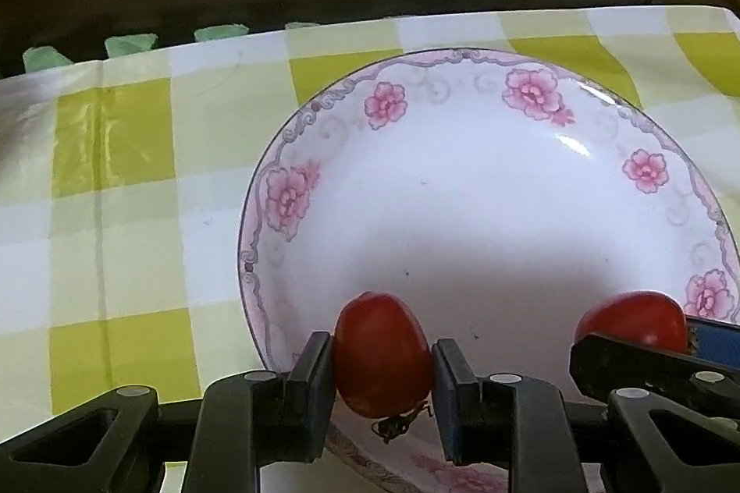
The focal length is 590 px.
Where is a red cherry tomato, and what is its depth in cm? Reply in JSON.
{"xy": [383, 368], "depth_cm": 14.2}
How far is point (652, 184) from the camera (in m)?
0.227
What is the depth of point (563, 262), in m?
0.220
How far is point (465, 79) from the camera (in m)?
0.239
